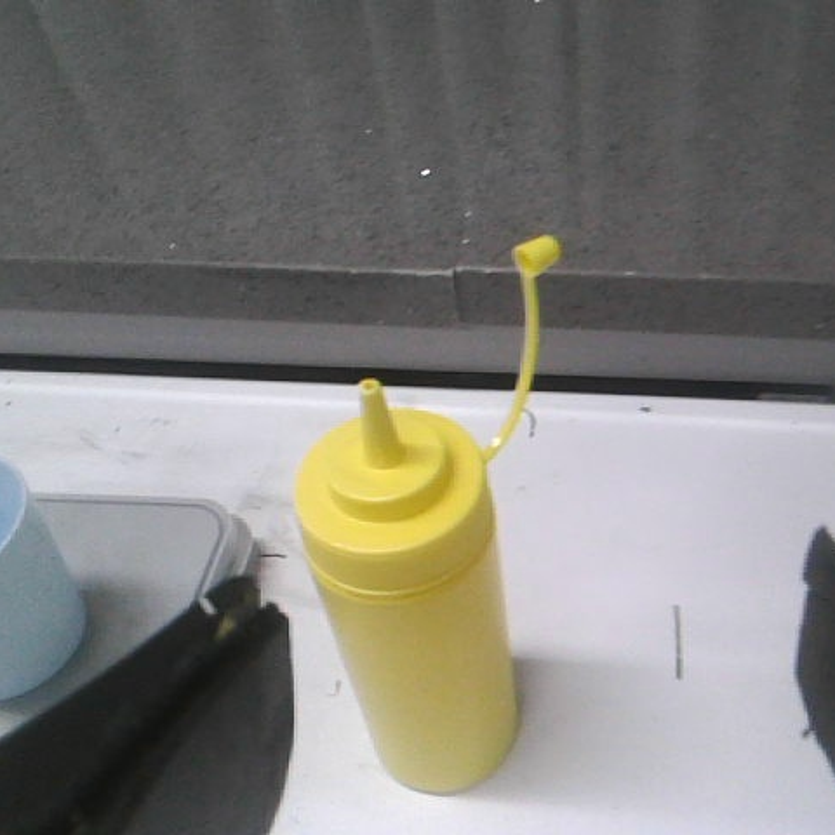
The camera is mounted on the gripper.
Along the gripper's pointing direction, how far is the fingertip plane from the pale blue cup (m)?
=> 0.178 m
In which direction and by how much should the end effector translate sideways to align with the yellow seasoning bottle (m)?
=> 0.040 m left
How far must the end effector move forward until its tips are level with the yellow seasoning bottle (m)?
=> 0.123 m
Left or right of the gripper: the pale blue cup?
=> Left
